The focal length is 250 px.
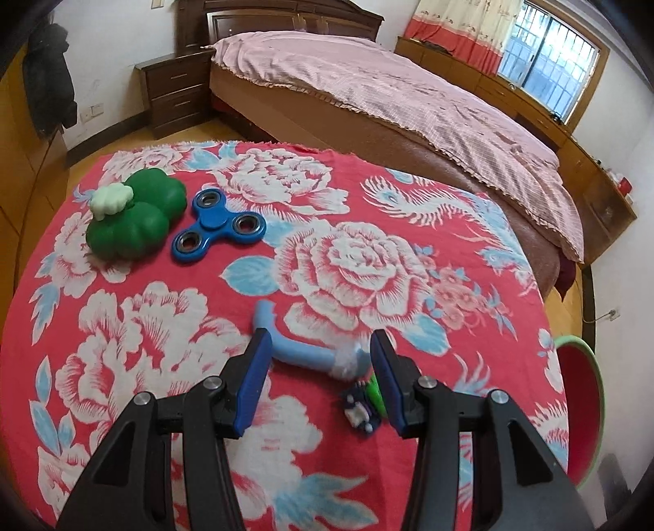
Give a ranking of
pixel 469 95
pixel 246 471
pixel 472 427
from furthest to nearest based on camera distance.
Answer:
pixel 469 95, pixel 246 471, pixel 472 427

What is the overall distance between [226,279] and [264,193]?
90 millimetres

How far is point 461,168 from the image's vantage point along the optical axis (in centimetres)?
55.2

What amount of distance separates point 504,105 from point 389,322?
9.829ft

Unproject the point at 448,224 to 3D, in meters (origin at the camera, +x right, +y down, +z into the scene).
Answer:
(0.128, -0.048, 0.235)

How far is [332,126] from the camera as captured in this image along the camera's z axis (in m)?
0.740

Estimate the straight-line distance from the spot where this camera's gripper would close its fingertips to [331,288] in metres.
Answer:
0.045

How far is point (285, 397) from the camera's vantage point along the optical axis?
0.124 meters

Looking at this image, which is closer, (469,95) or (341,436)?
(341,436)

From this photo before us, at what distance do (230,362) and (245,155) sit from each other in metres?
0.222

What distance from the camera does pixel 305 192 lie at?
0.716 ft

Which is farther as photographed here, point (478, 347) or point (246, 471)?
point (478, 347)

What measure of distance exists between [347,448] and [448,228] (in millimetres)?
216

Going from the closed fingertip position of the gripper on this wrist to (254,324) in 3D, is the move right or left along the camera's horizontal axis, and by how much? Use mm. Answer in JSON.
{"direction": "left", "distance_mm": 40}

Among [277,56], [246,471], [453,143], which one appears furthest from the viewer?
[277,56]

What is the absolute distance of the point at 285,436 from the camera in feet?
0.368

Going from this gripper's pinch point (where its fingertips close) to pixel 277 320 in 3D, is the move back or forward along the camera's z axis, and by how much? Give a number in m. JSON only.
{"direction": "forward", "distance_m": 0.019}

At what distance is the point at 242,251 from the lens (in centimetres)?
17.2

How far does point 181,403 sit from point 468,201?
0.336 metres

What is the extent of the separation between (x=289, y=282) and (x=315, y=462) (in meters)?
0.114

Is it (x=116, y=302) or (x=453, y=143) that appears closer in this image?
(x=116, y=302)

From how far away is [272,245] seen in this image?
0.179 metres

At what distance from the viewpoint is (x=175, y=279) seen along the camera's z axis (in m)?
0.150

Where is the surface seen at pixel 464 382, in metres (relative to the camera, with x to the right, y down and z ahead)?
(0.098, 0.079, 0.143)

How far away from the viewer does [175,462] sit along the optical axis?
88 mm

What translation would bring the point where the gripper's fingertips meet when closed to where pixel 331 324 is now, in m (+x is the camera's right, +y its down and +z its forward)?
(0.005, -0.001, 0.023)

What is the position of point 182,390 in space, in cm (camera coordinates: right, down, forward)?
(-8.0, 6.8, 11.3)
